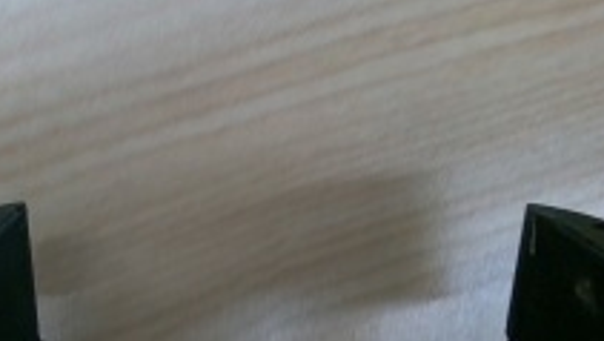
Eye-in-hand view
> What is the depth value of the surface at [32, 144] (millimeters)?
105 mm
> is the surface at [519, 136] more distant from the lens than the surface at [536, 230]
Yes
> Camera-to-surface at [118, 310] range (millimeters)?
109 mm
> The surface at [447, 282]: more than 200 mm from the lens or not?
No
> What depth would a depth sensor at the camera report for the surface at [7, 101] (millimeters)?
104 mm
